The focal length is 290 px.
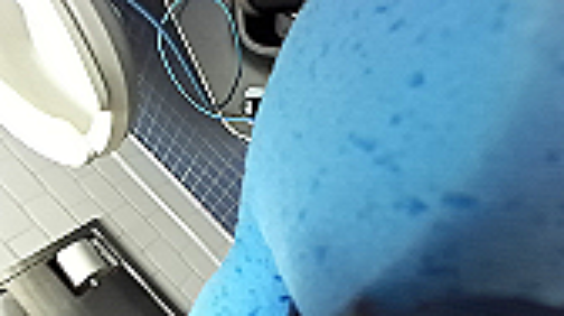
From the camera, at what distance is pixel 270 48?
0.39 metres

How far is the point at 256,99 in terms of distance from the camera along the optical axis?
0.45 meters

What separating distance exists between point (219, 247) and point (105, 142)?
0.63 m

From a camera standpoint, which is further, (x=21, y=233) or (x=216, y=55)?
(x=21, y=233)

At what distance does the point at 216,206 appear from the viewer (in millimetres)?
1098

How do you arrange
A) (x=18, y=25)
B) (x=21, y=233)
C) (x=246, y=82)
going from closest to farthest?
(x=246, y=82) < (x=18, y=25) < (x=21, y=233)

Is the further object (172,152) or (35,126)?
(172,152)

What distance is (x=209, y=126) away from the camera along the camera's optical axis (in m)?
0.96

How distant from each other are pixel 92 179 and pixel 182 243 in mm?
401

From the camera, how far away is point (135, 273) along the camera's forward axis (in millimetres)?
937

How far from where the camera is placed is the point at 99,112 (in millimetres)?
520

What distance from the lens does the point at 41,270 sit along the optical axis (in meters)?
0.85

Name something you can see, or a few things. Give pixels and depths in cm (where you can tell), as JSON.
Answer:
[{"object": "paper holder", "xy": [78, 263], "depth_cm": 88.0}, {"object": "sponge", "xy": [404, 152]}, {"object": "dark mosaic floor", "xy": [179, 156], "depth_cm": 108.2}]

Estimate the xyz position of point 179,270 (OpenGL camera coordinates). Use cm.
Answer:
(-32.0, -37.3, -99.3)

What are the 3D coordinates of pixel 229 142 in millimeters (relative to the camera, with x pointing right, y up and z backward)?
(-142, 57, -949)

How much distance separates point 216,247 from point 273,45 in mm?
836

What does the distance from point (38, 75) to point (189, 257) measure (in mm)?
690

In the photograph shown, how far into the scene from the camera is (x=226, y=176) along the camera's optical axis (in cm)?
101.5
